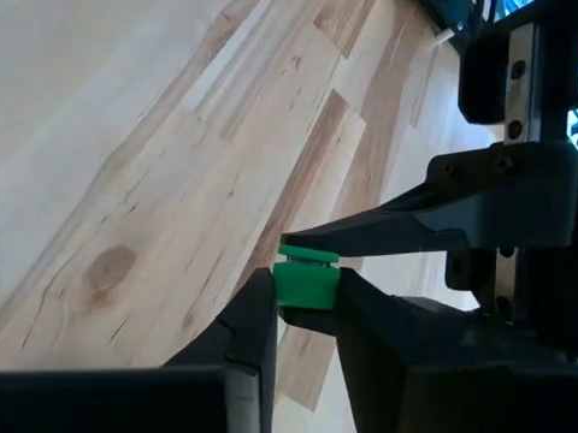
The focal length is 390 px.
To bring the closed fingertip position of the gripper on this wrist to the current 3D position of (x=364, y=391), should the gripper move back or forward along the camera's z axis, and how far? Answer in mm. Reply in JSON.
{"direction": "back", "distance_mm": 32}

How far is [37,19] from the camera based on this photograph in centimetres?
19.5

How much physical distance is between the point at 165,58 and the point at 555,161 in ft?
0.698

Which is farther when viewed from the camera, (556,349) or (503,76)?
(503,76)

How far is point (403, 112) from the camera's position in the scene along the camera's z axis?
390 millimetres

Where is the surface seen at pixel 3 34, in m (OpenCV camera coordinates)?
(-0.140, -0.089, 0.184)

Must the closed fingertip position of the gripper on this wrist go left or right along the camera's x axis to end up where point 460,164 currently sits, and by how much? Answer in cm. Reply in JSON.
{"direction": "right", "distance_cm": 5.5}

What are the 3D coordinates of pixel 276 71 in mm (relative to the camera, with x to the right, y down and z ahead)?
(-10, -109, 293)

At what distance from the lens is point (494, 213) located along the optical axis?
0.117 metres

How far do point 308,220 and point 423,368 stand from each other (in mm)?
225

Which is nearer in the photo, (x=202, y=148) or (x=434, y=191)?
(x=434, y=191)

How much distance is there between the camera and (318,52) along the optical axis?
1.077ft

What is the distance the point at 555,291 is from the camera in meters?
0.131

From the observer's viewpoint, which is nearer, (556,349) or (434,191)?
(556,349)

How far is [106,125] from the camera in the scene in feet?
0.674

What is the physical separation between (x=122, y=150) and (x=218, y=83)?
8.5cm

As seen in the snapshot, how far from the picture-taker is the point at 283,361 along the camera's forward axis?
0.242 metres

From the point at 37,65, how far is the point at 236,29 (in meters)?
0.138

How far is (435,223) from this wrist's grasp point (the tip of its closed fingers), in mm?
42

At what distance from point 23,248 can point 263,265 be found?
131 mm

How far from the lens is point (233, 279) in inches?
9.18

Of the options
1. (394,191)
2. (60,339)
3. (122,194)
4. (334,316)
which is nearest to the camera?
(334,316)

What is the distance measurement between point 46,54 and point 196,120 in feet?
0.281

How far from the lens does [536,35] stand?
0.134 m

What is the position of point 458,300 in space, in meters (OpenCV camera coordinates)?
(0.159, 0.079, 0.374)

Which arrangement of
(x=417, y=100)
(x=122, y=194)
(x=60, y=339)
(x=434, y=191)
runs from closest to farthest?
1. (x=434, y=191)
2. (x=60, y=339)
3. (x=122, y=194)
4. (x=417, y=100)

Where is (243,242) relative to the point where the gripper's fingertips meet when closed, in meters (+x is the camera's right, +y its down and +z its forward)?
(-0.034, -0.002, 0.134)
